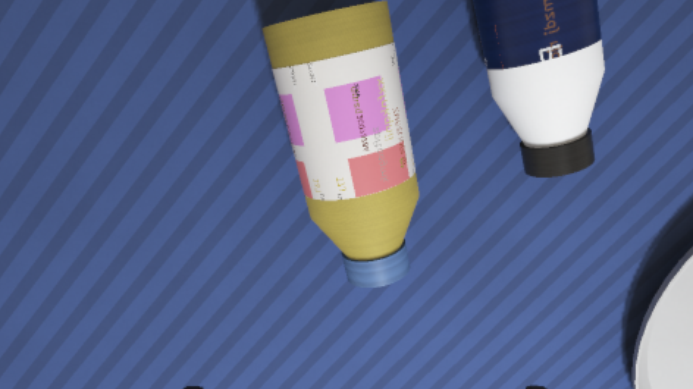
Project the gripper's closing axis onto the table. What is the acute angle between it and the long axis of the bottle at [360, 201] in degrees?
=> 78°
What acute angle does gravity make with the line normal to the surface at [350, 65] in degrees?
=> 10°
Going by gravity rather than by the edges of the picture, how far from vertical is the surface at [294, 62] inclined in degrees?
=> 52°
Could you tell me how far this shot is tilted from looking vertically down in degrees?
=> 17°
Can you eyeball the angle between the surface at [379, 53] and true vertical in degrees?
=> 48°
